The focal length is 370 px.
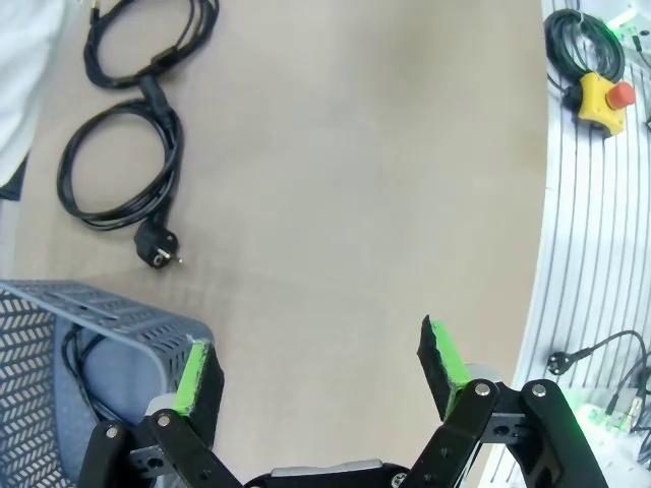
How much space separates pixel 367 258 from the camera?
0.333m

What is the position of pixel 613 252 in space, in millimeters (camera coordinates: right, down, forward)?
(452, 5, 459)

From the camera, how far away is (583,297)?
0.461 m

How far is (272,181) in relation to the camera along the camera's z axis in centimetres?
33.5

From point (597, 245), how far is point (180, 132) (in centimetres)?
58.4

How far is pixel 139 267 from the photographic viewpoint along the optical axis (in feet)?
1.114

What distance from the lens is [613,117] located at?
405 millimetres

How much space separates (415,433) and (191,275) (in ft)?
0.887

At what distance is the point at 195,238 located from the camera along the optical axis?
0.338 meters

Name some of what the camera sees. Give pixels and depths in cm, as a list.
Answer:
- yellow emergency-stop box (600, 98): 40.7 cm

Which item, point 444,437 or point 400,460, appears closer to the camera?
point 444,437

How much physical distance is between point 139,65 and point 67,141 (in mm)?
123

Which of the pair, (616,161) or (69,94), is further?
(616,161)

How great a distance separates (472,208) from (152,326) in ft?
0.991

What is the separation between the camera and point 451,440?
0.077 metres

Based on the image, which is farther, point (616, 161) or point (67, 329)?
point (616, 161)

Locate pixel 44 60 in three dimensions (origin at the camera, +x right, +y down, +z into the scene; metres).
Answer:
(-0.358, -0.239, 0.320)

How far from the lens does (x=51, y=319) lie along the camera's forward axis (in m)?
0.332
